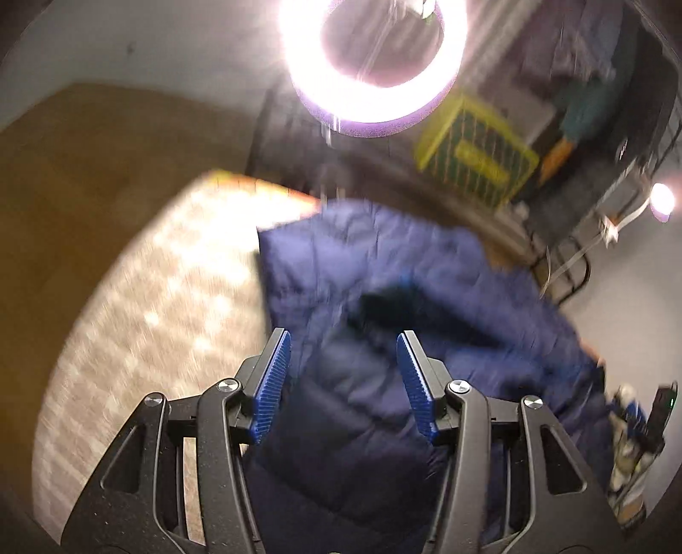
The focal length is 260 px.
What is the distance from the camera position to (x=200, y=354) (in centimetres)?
16.0

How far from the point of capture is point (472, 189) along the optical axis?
0.72 meters

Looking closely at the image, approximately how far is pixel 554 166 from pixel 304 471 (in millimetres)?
950

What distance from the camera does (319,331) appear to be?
186 mm

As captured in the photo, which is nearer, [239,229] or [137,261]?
[137,261]

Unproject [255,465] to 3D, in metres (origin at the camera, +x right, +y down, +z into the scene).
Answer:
(-0.050, 0.112, 0.119)

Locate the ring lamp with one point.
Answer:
(371, 107)

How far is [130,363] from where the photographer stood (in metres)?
0.13

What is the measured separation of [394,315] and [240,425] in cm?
15.6

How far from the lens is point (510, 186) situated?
679 millimetres

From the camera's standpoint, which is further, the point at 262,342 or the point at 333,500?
the point at 262,342

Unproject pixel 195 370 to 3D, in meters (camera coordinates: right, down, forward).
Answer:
(-0.099, 0.065, 0.152)

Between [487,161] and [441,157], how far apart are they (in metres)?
0.15

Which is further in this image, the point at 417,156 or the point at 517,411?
the point at 417,156

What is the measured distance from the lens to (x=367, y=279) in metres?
0.23

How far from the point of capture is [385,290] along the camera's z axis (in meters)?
0.21

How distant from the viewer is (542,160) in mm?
618

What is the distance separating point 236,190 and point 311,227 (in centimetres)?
11.4
